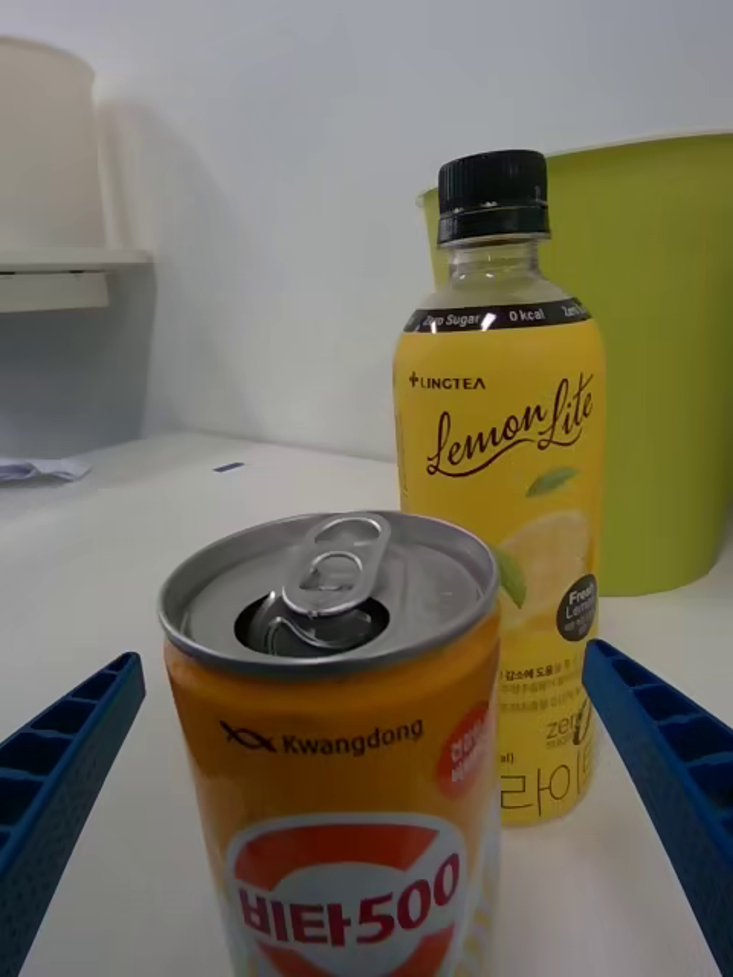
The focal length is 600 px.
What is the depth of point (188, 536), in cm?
48.4
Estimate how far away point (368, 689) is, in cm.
7.1
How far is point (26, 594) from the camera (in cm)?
40.7
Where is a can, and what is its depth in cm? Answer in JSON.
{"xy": [344, 748], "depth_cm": 7.2}
